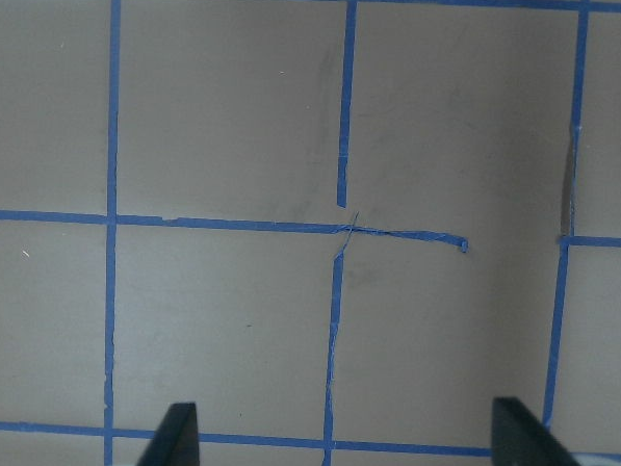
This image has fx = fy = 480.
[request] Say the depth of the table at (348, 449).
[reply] 532 mm.
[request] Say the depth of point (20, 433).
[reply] 534 mm.
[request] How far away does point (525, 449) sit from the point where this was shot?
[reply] 123 mm.
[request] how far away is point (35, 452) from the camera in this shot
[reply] 535 mm.
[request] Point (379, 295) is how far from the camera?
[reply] 518 mm.
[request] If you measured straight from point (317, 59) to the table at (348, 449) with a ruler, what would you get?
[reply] 421 mm.
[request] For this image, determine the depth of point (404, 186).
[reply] 508 mm.
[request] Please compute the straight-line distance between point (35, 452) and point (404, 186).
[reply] 504 mm.
